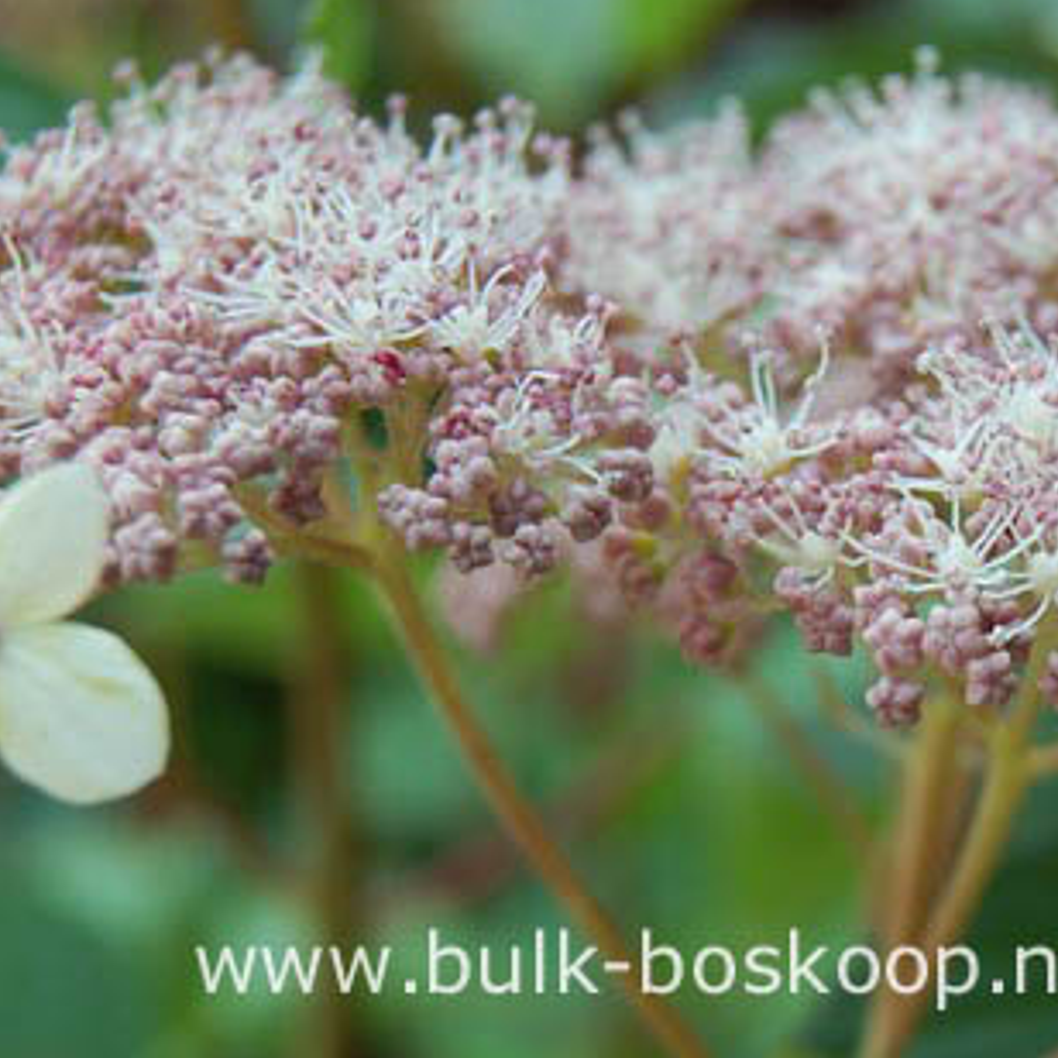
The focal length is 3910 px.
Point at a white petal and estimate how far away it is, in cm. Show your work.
Pixel: (77, 712)
Endpoints: (5, 637), (142, 781)
Size in the image = √((142 − 5)² + (781 − 637)²) = 199 px
True size ≈ 1.2 cm
Depth = focal length × true size ÷ size in the image = 3910 × 1.2 ÷ 199 = 23.6 cm
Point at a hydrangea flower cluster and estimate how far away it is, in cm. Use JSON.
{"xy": [949, 403], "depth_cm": 24.7}
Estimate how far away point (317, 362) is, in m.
0.24
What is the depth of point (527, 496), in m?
0.24
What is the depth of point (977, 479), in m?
0.24
